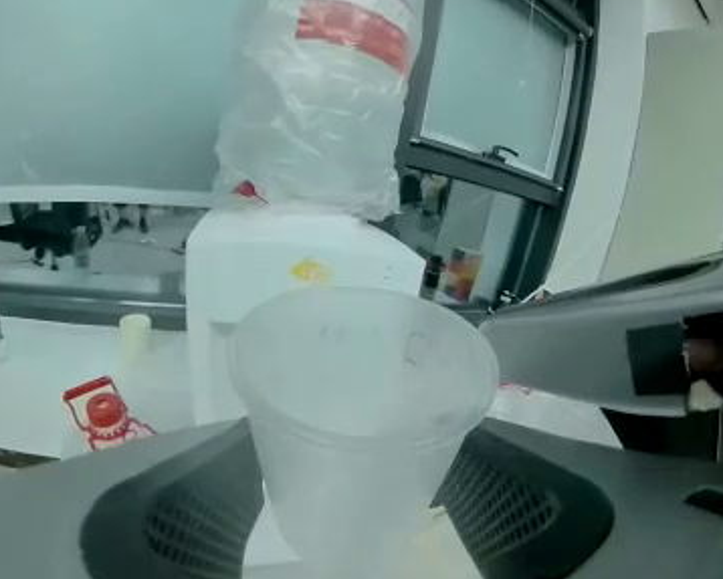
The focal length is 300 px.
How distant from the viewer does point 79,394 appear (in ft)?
1.417

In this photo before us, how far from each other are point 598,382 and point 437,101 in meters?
1.110

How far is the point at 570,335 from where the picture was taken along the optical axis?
0.080 meters

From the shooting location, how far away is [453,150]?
3.191 feet

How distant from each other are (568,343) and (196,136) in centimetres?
97.4

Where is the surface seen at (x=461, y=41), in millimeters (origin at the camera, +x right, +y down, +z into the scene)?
(365, -883, 868)

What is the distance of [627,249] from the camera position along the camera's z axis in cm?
100.7

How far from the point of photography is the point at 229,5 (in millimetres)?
620

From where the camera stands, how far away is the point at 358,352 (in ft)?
0.334

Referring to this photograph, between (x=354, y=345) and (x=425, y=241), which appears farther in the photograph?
(x=425, y=241)

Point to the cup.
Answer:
(364, 426)

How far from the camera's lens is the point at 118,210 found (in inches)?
31.47

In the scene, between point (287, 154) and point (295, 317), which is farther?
point (287, 154)

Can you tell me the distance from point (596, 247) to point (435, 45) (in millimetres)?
1042

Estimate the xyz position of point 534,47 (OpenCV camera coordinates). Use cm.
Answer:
(74.6, -101.9, 97.5)

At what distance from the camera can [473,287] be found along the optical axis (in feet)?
5.663

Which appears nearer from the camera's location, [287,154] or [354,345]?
[354,345]

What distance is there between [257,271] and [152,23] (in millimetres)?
887
